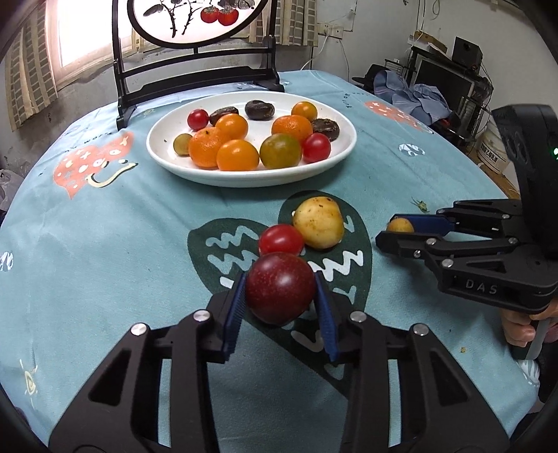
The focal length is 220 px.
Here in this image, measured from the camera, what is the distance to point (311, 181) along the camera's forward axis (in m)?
0.215

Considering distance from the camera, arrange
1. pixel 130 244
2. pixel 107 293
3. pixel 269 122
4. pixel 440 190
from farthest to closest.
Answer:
1. pixel 269 122
2. pixel 440 190
3. pixel 130 244
4. pixel 107 293

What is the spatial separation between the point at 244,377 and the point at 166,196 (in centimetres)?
16.7

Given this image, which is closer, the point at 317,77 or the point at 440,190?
the point at 440,190

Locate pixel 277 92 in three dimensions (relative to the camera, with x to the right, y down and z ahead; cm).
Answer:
(-0.3, -22.0, 32.1)

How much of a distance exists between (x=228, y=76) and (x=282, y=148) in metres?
0.362

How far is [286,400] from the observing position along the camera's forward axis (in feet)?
0.292

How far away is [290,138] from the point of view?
0.606 ft

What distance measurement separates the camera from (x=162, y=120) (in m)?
0.237

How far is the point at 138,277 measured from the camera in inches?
5.10

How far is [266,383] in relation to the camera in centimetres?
9.6

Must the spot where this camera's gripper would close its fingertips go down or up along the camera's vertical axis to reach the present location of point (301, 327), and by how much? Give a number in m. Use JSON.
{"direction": "down", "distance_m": 0.032}

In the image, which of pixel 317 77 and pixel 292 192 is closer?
pixel 292 192

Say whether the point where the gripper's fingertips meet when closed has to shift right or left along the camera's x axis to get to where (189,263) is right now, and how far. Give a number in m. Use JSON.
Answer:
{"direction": "left", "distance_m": 0.064}

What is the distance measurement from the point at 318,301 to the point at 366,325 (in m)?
0.033

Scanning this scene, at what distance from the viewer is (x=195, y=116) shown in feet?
0.822

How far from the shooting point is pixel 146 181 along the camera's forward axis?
0.645 ft

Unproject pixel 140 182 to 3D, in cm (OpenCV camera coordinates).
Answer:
(-15.0, -4.2, 19.4)

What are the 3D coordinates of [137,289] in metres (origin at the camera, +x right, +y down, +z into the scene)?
(-0.102, 0.049, 0.124)

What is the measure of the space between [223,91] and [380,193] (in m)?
0.432

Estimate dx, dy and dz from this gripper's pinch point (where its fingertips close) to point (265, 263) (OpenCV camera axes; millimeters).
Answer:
(-7, -13, -23)

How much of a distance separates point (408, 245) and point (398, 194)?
102 millimetres

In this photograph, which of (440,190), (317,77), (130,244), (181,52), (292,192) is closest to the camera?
(130,244)

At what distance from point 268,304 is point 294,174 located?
0.342 feet

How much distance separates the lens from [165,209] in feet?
0.561

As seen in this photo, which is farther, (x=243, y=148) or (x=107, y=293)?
(x=243, y=148)

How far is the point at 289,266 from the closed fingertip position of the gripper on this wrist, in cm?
3.0
